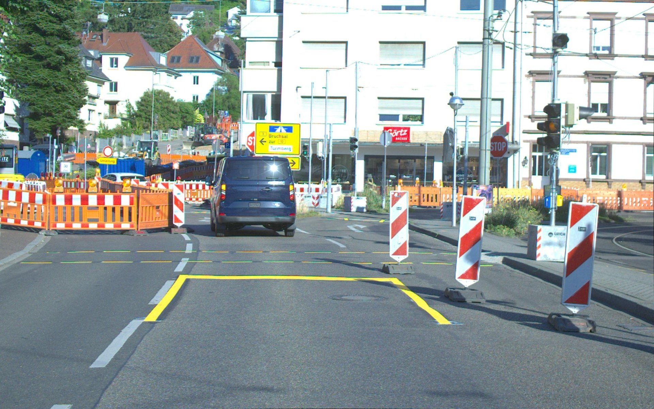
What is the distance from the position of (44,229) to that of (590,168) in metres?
38.3

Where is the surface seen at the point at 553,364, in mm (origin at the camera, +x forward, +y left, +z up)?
(9613, -1883, -1343)

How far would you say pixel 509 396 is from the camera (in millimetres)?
8264

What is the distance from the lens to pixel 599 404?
8.01 meters

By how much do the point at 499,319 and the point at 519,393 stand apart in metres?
3.96

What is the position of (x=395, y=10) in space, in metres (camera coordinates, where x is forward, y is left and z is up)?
(63.10, -3.84, 10.19)

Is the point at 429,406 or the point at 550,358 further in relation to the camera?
the point at 550,358

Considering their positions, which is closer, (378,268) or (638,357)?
(638,357)

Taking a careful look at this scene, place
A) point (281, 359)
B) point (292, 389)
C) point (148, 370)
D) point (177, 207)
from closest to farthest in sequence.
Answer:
1. point (292, 389)
2. point (148, 370)
3. point (281, 359)
4. point (177, 207)

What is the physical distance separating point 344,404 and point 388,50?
5602cm

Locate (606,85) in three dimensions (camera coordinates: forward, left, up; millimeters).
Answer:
(61854, -14940, 6032)

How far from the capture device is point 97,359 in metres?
9.63

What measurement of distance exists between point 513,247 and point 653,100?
39906 millimetres

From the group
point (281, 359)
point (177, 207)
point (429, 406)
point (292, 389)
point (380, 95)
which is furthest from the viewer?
point (380, 95)

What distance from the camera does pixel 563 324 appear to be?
38.8 ft

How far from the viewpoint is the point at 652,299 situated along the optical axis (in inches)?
554

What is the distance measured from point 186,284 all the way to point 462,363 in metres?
7.01

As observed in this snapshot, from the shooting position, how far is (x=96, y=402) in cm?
791

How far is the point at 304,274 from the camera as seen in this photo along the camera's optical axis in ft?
58.4

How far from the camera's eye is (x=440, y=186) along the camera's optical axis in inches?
2222

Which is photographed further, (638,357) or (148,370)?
(638,357)

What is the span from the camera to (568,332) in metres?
11.6

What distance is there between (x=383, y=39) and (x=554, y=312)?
165 feet
